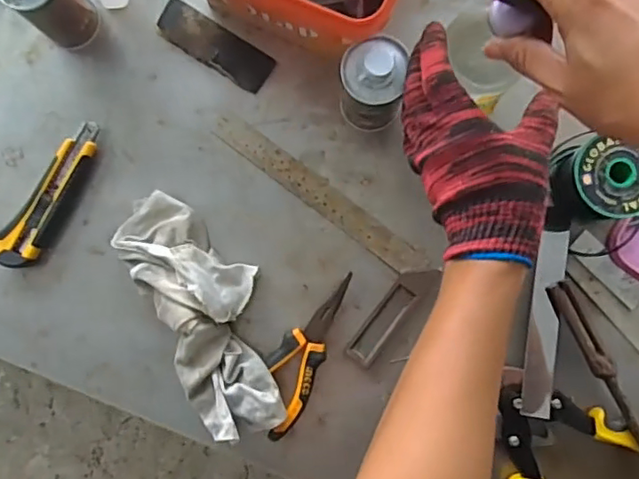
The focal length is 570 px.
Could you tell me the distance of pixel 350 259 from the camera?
0.525 meters

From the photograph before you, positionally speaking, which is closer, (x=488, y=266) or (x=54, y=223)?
(x=488, y=266)

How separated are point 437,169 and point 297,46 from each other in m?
0.207

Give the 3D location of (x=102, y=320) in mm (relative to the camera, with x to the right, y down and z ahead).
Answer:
(-205, 76, 528)

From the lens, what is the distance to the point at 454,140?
404mm

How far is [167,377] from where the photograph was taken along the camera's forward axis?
524 mm

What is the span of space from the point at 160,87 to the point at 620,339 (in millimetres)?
478

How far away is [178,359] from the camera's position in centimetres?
50.1

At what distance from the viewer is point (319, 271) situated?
527mm

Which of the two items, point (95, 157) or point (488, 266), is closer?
point (488, 266)

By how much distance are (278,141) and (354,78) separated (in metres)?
0.114

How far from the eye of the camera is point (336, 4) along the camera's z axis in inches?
19.44

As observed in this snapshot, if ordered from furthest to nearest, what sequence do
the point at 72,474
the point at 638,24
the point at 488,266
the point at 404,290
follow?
the point at 72,474, the point at 404,290, the point at 488,266, the point at 638,24

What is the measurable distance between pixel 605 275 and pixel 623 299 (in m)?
0.026

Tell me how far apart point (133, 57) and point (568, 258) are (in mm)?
443

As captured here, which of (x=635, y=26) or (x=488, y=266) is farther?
(x=488, y=266)

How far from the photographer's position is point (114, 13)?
0.544 meters

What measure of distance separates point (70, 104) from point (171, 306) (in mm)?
225

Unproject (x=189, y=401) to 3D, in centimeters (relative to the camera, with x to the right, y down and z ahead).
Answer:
(-11.8, 14.5, 50.9)

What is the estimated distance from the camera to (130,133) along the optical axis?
1.761ft

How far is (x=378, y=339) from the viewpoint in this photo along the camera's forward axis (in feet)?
1.698

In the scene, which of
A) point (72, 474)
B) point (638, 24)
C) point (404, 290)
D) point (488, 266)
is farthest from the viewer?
point (72, 474)

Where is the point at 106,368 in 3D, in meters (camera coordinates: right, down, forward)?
(-0.200, 0.120, 0.526)
